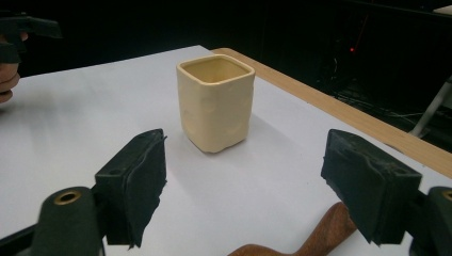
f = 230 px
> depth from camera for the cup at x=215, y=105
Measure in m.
0.273 m.
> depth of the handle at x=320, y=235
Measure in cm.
20.8 cm.
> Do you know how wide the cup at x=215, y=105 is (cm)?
9.8 cm.
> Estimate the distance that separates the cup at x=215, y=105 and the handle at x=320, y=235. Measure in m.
0.170 m.
